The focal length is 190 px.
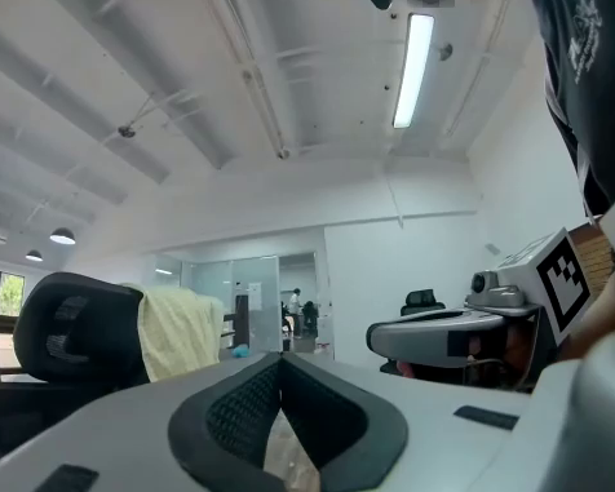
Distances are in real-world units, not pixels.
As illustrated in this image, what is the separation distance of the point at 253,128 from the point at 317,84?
1.089 meters

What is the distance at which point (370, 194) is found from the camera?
2.716 metres

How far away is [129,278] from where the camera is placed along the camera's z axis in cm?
299.8

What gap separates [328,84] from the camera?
6.450 ft

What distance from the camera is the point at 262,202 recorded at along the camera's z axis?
9.427 feet

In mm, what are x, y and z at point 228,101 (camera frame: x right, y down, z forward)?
(-950, -1875, 2048)

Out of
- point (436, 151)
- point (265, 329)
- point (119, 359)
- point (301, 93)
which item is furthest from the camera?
point (265, 329)

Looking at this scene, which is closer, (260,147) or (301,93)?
(301,93)

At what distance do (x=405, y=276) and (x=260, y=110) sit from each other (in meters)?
2.768

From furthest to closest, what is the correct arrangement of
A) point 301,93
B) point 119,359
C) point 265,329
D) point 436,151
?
point 265,329 > point 436,151 > point 301,93 > point 119,359

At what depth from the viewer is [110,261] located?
10.183 feet

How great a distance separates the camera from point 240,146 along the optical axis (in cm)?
283.4

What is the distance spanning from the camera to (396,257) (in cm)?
252.2

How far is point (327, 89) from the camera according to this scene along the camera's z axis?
2028 millimetres

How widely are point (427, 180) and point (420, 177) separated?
10.5cm

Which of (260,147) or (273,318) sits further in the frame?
(273,318)

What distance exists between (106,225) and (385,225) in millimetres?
5909

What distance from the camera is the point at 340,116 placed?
2441mm

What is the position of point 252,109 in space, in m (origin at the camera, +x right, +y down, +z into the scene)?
(-0.674, -1.836, 2.237)

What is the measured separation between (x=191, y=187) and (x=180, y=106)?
1507 millimetres

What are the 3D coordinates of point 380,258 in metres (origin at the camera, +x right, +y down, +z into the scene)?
(0.965, 0.165, 2.544)

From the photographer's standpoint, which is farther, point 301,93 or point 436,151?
point 436,151

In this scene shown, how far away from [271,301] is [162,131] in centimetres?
367.9
